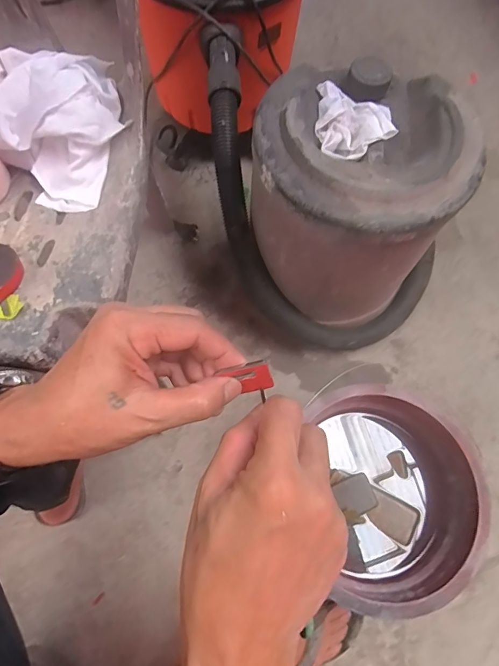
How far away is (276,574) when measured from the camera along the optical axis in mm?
191

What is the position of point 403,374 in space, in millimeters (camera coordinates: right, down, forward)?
(298, 81, 800)

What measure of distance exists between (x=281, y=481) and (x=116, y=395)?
0.328 ft

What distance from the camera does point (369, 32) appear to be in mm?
1086

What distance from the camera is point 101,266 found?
1.367ft

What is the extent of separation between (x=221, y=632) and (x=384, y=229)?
1.408ft

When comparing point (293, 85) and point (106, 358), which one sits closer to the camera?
point (106, 358)

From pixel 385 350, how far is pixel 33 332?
634 mm

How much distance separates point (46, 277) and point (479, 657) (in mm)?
828

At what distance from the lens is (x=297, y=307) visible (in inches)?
28.43

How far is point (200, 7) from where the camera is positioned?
0.60m

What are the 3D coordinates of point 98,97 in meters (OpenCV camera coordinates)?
(-0.166, -0.259, 0.455)

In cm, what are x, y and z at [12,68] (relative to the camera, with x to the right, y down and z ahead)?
(-25.8, -28.8, 45.0)

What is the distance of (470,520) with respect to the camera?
0.55 meters

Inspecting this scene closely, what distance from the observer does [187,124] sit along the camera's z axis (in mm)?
848

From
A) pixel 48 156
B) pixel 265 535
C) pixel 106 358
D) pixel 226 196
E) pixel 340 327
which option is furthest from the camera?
pixel 340 327

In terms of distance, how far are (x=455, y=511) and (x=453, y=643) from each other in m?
0.26

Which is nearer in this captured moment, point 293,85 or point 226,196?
point 293,85

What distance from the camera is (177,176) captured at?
951mm

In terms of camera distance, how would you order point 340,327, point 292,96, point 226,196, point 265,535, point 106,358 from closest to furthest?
1. point 265,535
2. point 106,358
3. point 292,96
4. point 226,196
5. point 340,327

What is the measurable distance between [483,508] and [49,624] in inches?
25.85

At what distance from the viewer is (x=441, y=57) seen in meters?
1.10
